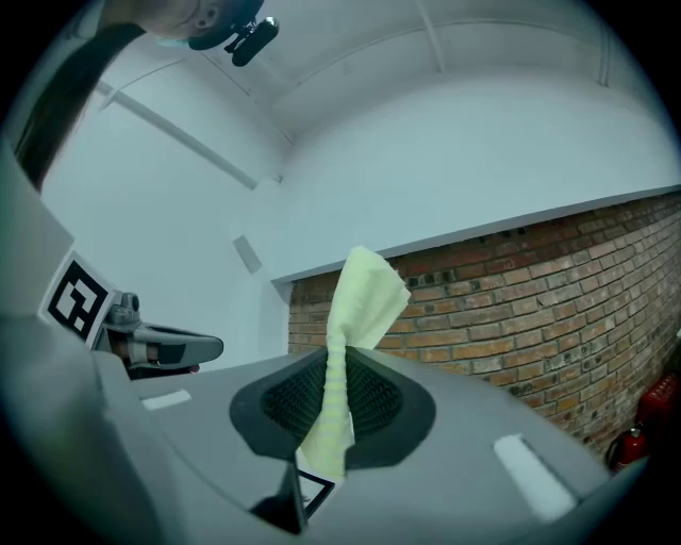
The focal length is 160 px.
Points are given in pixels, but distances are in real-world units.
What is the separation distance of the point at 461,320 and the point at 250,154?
1.711m

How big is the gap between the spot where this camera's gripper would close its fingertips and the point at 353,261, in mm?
68

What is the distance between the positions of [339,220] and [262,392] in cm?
76.7

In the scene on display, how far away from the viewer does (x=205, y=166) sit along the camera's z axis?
0.773 meters

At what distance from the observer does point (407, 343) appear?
571 mm

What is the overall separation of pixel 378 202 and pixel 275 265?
671mm

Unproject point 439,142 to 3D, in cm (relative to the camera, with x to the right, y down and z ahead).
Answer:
(51.4, -64.3, 59.8)

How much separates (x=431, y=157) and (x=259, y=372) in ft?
3.035

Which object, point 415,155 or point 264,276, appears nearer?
point 415,155

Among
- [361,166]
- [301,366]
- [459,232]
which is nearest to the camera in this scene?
[301,366]

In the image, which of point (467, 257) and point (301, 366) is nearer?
point (301, 366)

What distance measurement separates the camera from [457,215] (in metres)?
0.483

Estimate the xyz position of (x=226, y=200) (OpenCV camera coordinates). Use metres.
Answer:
(-0.736, -0.451, 0.878)

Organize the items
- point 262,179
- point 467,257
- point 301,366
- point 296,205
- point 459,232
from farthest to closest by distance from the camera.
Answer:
point 262,179 > point 296,205 > point 467,257 > point 459,232 > point 301,366

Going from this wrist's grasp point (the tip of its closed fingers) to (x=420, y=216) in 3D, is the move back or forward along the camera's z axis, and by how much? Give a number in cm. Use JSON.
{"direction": "forward", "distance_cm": 45.0}

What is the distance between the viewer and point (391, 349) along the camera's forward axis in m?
0.594

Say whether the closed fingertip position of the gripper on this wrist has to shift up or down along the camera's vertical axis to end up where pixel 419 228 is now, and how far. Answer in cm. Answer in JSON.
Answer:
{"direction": "up", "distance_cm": 20.5}

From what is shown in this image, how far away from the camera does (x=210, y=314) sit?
0.674 meters

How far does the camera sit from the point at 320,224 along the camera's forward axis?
82.5cm

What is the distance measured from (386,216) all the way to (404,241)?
143mm

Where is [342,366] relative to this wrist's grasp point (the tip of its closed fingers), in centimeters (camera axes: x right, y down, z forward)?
(1.0, 1.4, -0.7)

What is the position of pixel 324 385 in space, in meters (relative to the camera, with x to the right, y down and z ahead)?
(-0.010, 0.083, 0.099)

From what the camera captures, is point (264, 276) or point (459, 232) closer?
point (459, 232)

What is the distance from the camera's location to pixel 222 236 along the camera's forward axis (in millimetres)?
832

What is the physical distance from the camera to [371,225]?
0.658 metres

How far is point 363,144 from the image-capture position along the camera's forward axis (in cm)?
88.0

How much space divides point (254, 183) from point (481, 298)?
4.939 ft
